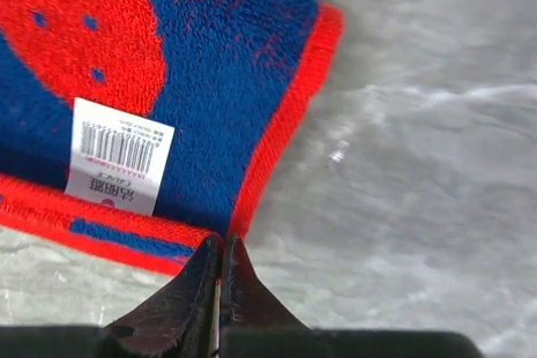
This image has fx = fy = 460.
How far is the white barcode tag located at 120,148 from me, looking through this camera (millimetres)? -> 149 millimetres
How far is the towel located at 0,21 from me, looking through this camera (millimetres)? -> 127 millimetres
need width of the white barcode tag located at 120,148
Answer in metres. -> 0.031 metres
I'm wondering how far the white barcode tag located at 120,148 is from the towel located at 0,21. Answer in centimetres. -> 4.9 centimetres
